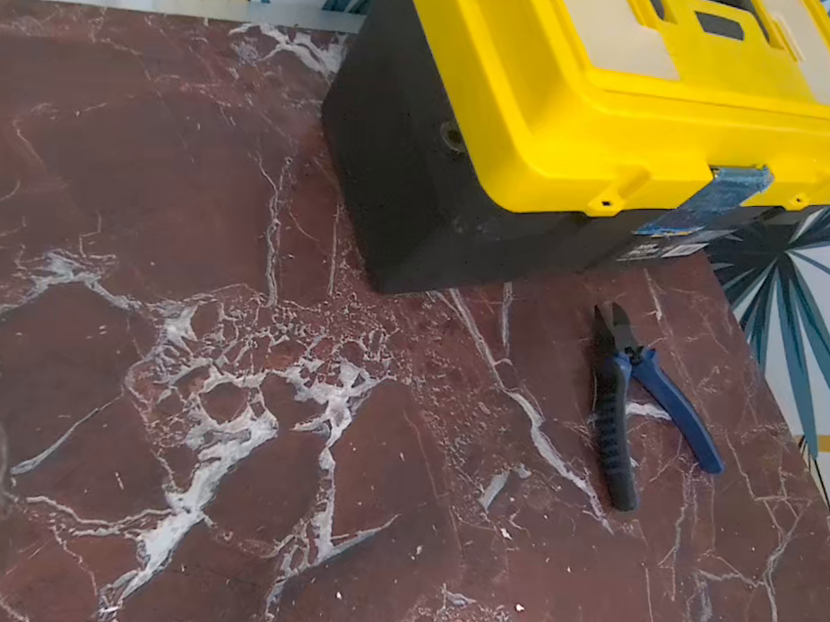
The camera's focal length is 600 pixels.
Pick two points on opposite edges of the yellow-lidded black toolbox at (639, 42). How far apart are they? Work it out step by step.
Actual size ≈ 36.3 cm
Endpoints: (331, 89), (826, 15)
Apparent size = √((826 − 331)² + (89 − 15)²) = 501 px
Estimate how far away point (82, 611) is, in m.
0.267
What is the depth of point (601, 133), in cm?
26.7
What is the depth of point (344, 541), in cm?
33.2
